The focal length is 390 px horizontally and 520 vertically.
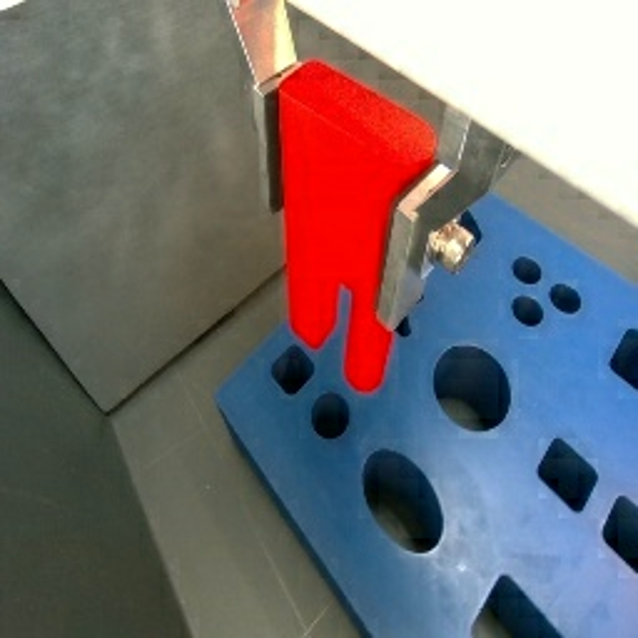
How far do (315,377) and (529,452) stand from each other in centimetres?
12.0

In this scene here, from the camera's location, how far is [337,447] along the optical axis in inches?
8.45

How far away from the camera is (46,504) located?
190 mm

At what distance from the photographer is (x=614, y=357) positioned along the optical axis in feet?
0.81

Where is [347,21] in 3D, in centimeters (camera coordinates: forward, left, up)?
(9.0, -0.8, 5.3)

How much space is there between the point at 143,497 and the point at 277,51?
0.23 m

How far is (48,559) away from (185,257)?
0.583 ft

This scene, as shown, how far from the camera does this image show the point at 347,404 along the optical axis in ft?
0.74

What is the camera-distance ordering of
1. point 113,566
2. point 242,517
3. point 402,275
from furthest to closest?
1. point 242,517
2. point 113,566
3. point 402,275

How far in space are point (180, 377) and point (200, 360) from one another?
0.02 meters

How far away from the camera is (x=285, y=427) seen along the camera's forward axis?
22.3cm

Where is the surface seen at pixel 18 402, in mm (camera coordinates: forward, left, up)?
(215, 163, -34)

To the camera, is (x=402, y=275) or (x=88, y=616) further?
(x=88, y=616)

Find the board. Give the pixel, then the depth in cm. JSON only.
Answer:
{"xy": [499, 512], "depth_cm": 19.2}

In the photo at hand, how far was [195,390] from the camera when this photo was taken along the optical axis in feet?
0.98

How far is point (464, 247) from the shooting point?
4.04 inches

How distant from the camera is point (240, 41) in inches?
4.78

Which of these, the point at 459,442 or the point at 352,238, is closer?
the point at 352,238
